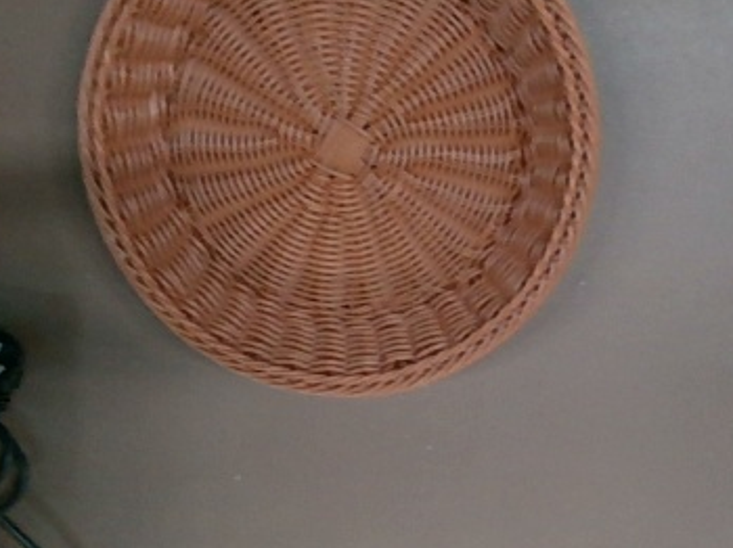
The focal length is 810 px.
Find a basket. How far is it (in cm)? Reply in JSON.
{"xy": [342, 111], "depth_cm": 49.5}
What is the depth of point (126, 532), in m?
0.608
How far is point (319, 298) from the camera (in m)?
0.536
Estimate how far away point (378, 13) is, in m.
0.476
